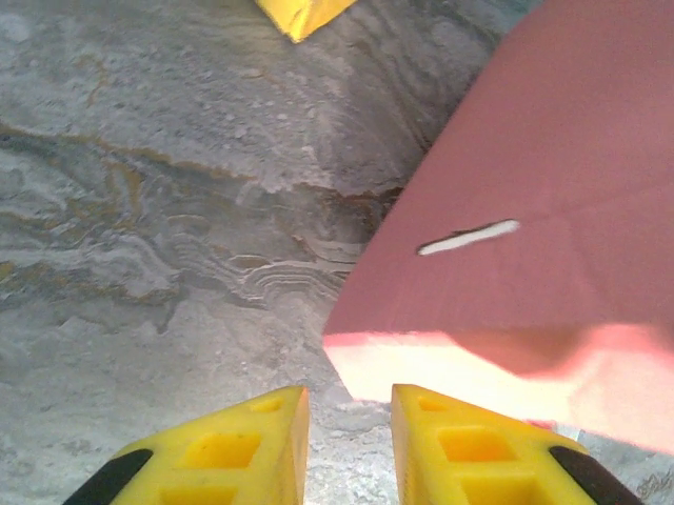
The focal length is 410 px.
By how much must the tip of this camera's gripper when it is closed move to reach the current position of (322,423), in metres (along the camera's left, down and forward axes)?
(0.010, 0.037, 0.082)

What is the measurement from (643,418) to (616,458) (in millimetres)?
256

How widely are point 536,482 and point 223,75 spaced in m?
0.180

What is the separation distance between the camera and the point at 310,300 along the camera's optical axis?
0.181m

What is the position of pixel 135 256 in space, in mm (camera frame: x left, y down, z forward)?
(75, 1, 149)

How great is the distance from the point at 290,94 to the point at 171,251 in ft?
0.300

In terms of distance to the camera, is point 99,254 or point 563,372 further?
point 99,254

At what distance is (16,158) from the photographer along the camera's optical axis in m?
0.136

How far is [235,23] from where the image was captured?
0.602 feet

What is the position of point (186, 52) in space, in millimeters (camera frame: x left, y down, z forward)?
(65, -84, 170)

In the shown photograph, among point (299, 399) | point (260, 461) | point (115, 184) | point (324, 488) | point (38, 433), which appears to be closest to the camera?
point (260, 461)

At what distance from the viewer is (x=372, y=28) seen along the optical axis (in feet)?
0.736

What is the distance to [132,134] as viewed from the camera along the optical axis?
15.5 centimetres

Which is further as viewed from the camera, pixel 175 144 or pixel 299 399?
pixel 175 144

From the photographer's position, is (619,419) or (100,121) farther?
(100,121)

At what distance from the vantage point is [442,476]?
5.6 cm

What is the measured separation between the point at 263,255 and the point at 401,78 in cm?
13.1

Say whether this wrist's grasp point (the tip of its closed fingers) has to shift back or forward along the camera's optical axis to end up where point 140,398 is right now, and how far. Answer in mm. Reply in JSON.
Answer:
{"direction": "forward", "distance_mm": 50}

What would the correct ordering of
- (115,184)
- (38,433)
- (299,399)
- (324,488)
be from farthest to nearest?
(324,488), (115,184), (38,433), (299,399)

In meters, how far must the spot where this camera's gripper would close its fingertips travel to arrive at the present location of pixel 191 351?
0.083

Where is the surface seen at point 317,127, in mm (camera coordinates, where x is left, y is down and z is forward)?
(12, -60, 197)

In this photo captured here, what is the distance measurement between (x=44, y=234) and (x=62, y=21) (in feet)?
0.259

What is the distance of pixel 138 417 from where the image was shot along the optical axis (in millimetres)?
141

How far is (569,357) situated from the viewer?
81 millimetres

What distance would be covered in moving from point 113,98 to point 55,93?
0.71 inches

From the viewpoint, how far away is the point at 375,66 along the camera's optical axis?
0.221 m

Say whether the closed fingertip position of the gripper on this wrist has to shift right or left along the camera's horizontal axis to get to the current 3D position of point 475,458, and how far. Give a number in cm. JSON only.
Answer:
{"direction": "right", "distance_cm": 2.2}
